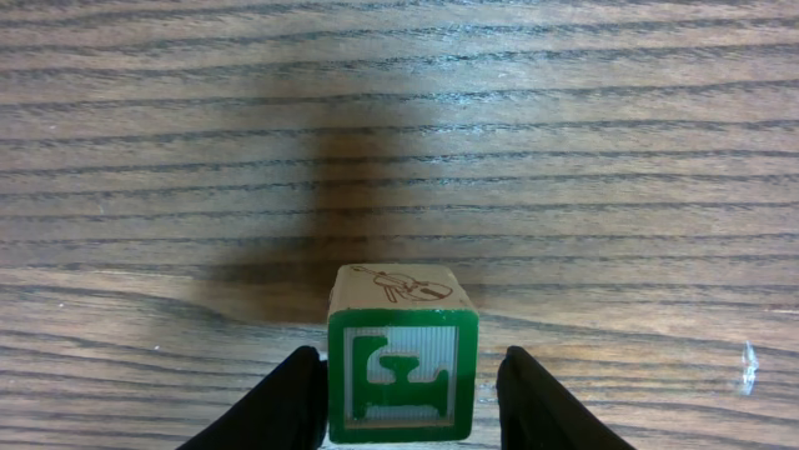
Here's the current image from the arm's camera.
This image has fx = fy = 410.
Next target the cube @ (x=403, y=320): what gripper-frame move gets the fingertips there? I need it in cm.

0.2 right, then 2.1 up, then 0.8 back

